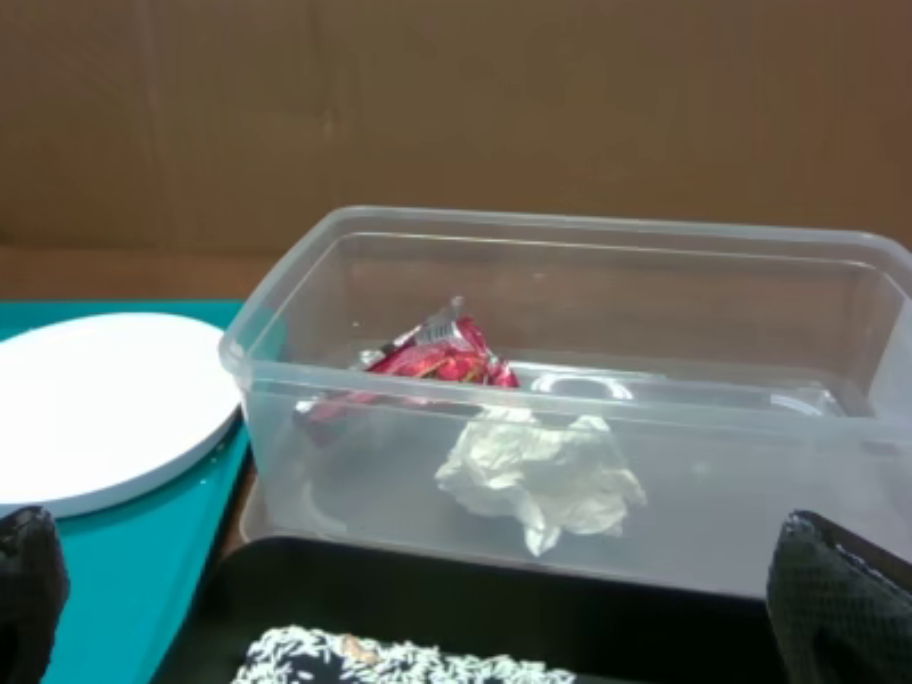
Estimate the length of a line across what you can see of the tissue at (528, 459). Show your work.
Actual size ≈ 7.4 cm
Opposite edges: (475, 423), (621, 523)
Size in the image = √((621 - 475)² + (523 - 423)²) = 177 px
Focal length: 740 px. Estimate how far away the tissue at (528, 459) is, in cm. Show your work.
Distance from the camera = focal length × actual size / size in the image = 740 × 7.4 / 177 = 30.9 cm
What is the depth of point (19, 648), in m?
0.09
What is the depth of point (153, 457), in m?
0.39
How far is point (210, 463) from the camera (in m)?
0.39
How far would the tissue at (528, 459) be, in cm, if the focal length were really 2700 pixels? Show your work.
Distance from the camera = focal length × actual size / size in the image = 2700 × 7.4 / 177 = 112.9 cm
